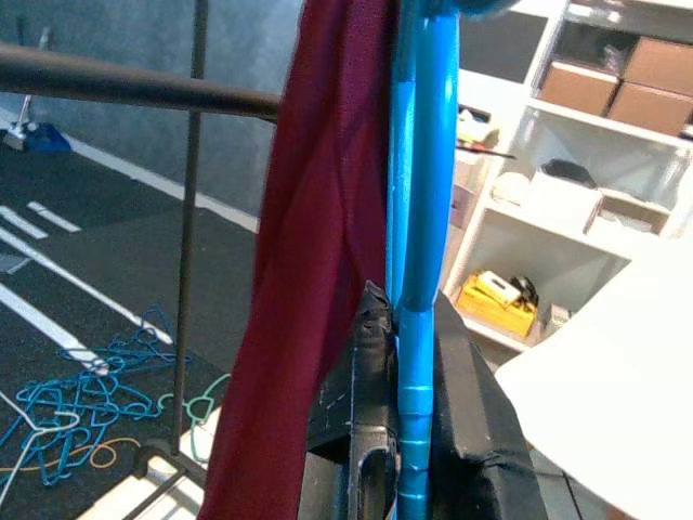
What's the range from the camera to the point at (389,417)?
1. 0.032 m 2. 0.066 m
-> 2
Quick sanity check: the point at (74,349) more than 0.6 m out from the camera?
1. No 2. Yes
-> 2
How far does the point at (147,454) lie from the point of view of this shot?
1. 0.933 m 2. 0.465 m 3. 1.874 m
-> 1
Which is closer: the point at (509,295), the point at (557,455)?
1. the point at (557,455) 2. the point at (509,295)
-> 1
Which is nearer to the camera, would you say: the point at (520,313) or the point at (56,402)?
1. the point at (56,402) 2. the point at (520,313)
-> 1
